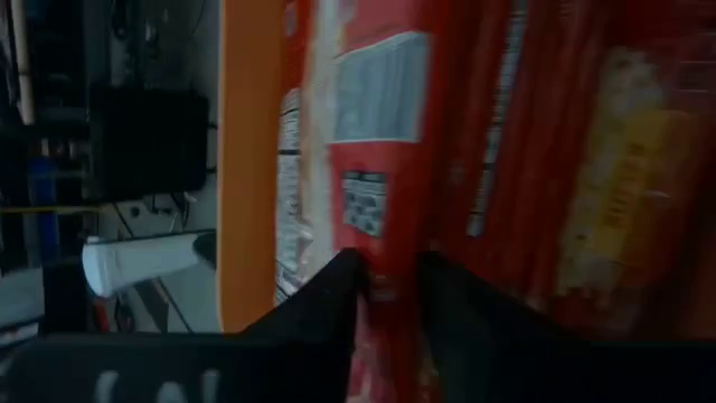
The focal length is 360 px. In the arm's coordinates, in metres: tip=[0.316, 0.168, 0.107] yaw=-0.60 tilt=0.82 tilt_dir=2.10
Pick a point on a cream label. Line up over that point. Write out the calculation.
Cream label: at (374, 178)
Spot straight below the gripper: (394, 268)
Gap right in the picture ≈ 0.001 m
Gap up in the picture ≈ 0.026 m
Picture right, in the arm's axes = (cos(yaw), sin(yaw)) = (cos(-0.60), sin(-0.60)) = (0.825, -0.565)
Picture up, in the arm's axes = (-sin(yaw), cos(yaw)) = (0.565, 0.825)
Move = gap right × picture right + gap up × picture up = 0.001 × (0.825, -0.565) + 0.026 × (0.565, 0.825) = (0.016, 0.021) m
Goal = tip + move = (0.316, 0.168) + (0.016, 0.021) = (0.332, 0.189) m
Length of the move = √(0.016² + 0.021²) = 0.026 m
Lined up before moving (within 0.02 m)? 0.026 ≥ 0.02, so no
